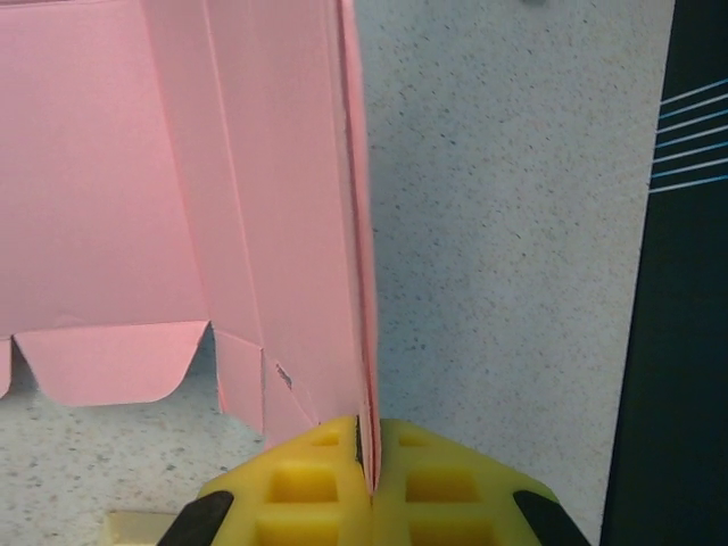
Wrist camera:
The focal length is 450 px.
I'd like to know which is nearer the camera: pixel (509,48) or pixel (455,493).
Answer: pixel (455,493)
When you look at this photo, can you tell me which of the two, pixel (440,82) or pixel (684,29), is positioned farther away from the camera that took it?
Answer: pixel (684,29)
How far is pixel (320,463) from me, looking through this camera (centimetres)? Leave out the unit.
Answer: 7
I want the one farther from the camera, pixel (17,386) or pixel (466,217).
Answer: pixel (466,217)
